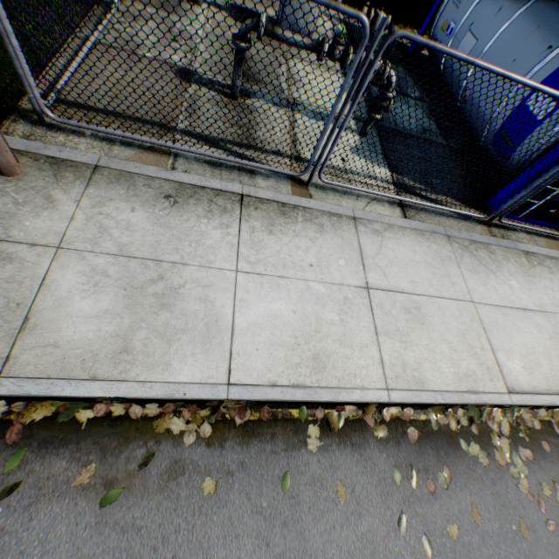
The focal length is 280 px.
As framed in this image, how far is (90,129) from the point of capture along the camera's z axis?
3738mm

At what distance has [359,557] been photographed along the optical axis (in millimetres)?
2615

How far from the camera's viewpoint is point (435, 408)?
351 centimetres

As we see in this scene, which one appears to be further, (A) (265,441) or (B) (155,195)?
(B) (155,195)

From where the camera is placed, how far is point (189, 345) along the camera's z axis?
2.91 metres

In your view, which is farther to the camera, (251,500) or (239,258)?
(239,258)

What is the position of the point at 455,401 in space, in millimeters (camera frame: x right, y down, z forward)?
(2185, 1513, 3471)

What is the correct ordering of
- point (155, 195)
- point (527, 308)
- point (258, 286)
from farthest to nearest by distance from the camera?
point (527, 308)
point (155, 195)
point (258, 286)

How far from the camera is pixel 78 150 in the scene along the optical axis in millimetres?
3703

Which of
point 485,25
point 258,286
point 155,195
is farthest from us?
point 485,25

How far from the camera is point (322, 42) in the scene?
452 centimetres

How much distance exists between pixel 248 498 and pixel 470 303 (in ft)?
13.4

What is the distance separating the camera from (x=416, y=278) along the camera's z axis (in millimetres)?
4316

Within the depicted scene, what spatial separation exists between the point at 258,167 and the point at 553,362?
5397 mm

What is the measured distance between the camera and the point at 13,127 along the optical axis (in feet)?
11.8

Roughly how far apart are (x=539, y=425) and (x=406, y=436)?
85.6 inches

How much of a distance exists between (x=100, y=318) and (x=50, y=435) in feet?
3.46

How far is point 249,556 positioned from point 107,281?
114 inches

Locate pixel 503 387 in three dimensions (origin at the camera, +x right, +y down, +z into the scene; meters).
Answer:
(3.03, 1.46, 3.78)

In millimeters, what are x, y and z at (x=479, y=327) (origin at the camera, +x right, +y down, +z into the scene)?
(3003, 726, 4188)

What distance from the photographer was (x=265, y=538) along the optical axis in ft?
8.18

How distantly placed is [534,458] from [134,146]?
6.83 m

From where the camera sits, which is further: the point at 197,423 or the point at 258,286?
the point at 258,286
